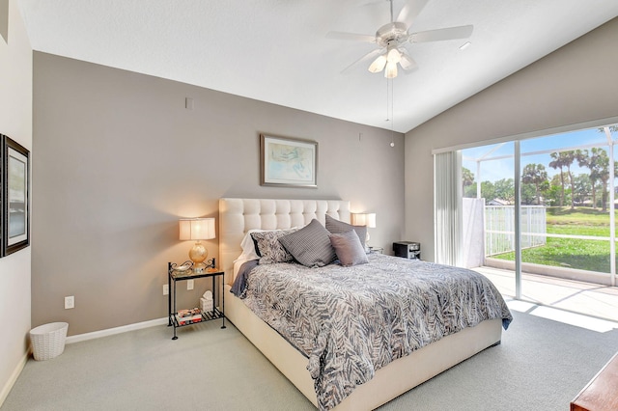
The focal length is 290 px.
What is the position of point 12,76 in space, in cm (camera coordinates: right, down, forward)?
(-226, -98, 221)

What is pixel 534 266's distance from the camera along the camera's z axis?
13.8ft

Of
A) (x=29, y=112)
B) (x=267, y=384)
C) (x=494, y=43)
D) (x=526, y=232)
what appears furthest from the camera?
(x=526, y=232)

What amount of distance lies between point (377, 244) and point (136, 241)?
3.78 meters

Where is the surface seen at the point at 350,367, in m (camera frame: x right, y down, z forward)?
(0.24, 0.95, 1.70)

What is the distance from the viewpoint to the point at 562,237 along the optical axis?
4012 millimetres

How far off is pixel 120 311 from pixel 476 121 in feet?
17.8

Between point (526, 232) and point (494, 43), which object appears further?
point (526, 232)

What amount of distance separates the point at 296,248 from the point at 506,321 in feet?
7.21

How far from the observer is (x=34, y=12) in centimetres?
237

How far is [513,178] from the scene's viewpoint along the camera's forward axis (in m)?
4.28

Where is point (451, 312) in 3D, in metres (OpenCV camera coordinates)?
(1.16, 0.87, 2.37)

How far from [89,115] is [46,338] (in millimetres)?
2136

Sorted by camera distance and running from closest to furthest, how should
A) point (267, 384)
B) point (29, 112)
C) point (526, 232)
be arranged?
point (267, 384), point (29, 112), point (526, 232)

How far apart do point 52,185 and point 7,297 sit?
114 centimetres

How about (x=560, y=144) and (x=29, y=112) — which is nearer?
(x=29, y=112)

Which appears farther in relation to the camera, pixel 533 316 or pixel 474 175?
pixel 474 175

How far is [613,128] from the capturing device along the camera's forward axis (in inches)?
138

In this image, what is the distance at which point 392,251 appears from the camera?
5500mm

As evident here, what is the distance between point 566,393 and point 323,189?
3411mm

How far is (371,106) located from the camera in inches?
177

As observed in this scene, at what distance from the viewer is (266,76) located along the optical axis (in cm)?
351

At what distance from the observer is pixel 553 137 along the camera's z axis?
3902mm
